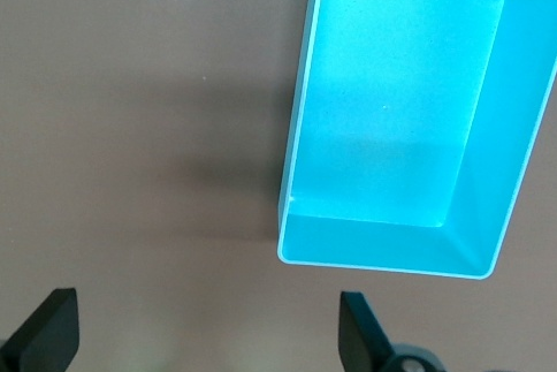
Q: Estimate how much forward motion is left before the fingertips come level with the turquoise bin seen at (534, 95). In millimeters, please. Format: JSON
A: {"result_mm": 280}
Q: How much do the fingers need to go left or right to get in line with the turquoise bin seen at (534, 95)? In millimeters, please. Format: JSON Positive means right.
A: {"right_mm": 302}
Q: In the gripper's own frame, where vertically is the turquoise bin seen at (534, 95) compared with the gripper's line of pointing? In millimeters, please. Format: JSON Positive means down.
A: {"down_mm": -73}
